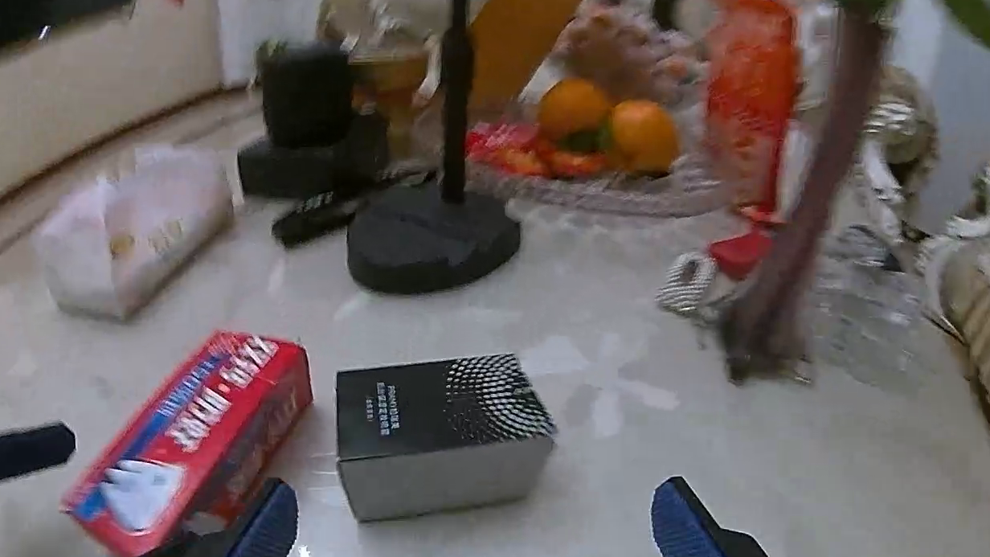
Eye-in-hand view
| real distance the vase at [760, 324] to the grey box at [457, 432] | 18.0 centimeters |
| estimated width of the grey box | 6.8 centimeters |
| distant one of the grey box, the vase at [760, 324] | the vase |
